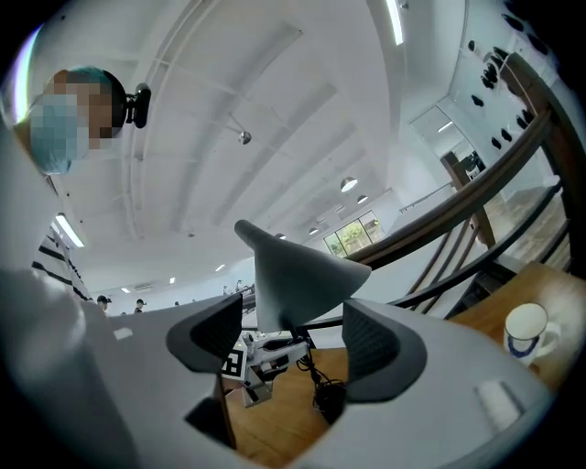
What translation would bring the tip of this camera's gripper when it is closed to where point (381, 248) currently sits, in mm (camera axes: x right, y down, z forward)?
(292, 0, 275)

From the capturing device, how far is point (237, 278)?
20.485 feet

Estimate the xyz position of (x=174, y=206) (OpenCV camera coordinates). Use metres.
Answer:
(-3.211, -0.700, 3.185)

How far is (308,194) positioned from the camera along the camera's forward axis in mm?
5864

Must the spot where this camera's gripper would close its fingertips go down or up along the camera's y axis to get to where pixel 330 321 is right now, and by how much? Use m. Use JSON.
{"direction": "down", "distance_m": 0.353}

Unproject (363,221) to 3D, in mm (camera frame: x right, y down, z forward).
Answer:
(3952, -558, 6912)

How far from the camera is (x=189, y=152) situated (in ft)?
7.21

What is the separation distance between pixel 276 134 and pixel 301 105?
853mm

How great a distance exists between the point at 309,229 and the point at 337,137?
4.79m

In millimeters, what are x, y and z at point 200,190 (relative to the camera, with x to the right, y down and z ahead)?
(-2367, -1101, 3221)

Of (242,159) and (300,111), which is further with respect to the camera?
(242,159)

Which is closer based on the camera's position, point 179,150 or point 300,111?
point 179,150

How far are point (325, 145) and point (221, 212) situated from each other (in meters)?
4.06

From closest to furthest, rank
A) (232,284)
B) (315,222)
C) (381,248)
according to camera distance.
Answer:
(381,248), (232,284), (315,222)

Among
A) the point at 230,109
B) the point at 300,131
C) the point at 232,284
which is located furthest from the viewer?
the point at 232,284

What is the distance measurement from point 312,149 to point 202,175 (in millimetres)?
3092

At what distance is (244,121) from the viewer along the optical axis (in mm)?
2229

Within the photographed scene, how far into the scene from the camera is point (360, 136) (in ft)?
11.98

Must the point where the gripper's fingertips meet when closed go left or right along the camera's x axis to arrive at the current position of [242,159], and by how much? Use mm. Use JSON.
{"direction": "left", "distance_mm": 1151}

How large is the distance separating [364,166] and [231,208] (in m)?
5.65

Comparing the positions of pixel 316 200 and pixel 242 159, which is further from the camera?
pixel 316 200

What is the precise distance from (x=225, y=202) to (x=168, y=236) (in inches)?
98.97

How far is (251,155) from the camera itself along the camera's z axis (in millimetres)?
3085

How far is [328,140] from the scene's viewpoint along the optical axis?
3.60 m

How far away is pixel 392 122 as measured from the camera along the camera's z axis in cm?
162.6

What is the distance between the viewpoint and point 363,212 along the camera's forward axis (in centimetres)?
688.0

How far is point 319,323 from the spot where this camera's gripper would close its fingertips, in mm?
628
